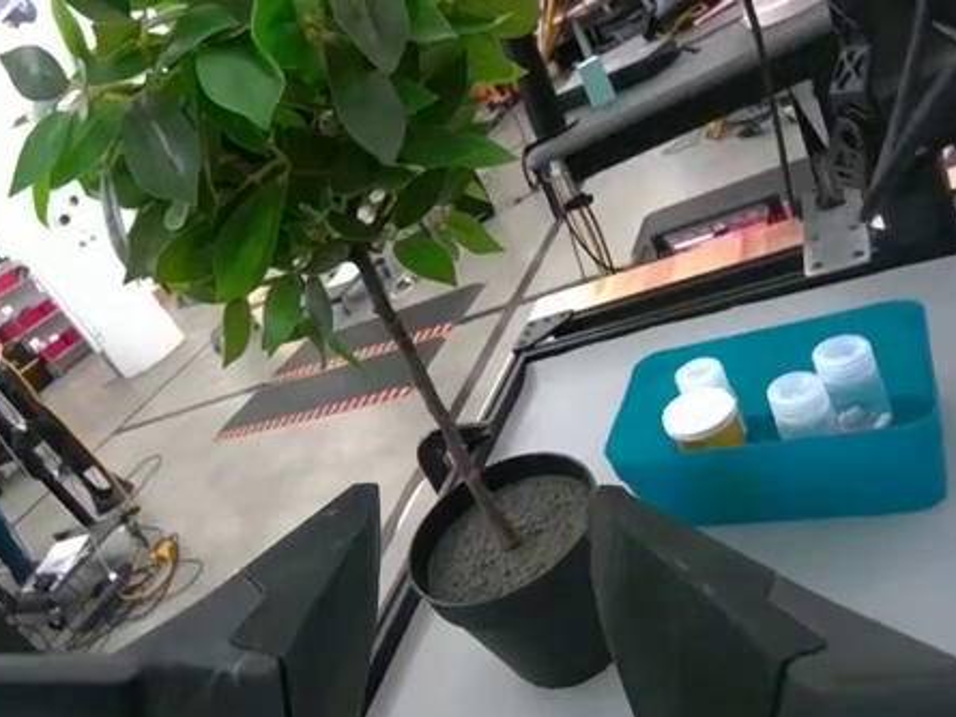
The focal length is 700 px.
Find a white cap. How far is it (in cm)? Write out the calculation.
Pixel: (701, 411)
Endpoints: (665, 426), (735, 403)
Size in pixels = √((735 - 665)² + (426 - 403)²) = 74 px
Physical size ≈ 4.3 cm
Distance from the camera = focal length · physical size / size in pixels = 700 · 4.3 / 74 = 40.7 cm
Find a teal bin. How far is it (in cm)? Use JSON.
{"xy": [873, 473], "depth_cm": 37.4}
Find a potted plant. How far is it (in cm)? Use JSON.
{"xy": [267, 119], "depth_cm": 19.6}
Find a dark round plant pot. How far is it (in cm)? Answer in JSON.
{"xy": [533, 623], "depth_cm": 36.6}
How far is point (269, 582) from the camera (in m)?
0.072
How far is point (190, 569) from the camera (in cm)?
278.2
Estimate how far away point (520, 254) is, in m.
3.791
